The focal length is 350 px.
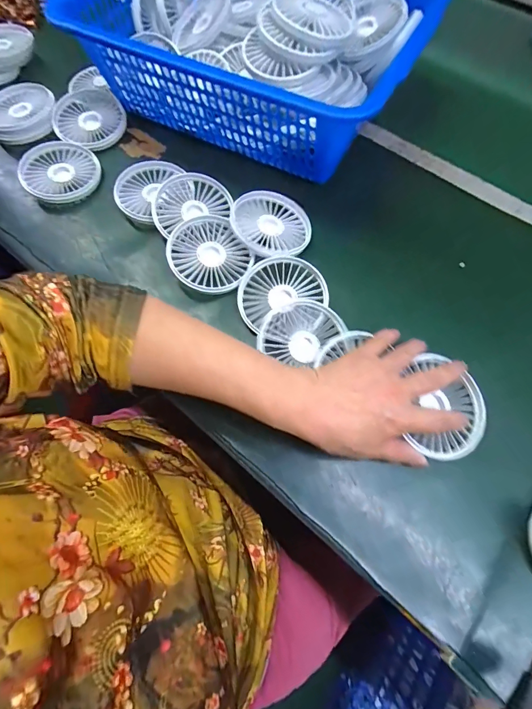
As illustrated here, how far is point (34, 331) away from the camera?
22.8 centimetres

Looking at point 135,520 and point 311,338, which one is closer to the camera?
point 135,520

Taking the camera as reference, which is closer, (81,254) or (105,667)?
(105,667)

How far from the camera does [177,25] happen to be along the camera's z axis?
491 millimetres

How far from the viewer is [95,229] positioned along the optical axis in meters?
0.403

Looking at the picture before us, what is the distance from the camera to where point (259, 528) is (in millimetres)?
406

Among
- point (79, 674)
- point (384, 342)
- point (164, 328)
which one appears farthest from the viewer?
point (384, 342)

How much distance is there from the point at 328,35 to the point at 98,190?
0.298 meters

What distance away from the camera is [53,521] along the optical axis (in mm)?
179

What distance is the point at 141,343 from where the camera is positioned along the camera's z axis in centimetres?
26.4

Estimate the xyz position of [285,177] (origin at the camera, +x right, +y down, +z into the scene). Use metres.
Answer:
(0.024, -0.221, 0.436)

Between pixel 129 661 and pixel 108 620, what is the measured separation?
0.024 metres

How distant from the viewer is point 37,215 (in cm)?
40.9

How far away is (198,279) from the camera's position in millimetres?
363

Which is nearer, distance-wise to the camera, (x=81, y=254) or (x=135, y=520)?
(x=135, y=520)

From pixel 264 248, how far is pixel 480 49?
564mm

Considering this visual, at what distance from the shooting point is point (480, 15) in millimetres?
532

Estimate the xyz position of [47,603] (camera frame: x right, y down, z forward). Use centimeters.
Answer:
(-9.7, 11.1, 15.6)

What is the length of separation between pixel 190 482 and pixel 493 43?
2.631ft

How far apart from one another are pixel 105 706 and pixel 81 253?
385mm

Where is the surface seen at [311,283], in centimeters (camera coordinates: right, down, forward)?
(4.7, -7.3, 35.9)

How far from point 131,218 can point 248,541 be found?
391 mm

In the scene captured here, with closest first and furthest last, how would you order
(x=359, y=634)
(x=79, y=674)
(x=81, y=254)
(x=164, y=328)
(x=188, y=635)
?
(x=79, y=674) → (x=188, y=635) → (x=164, y=328) → (x=81, y=254) → (x=359, y=634)
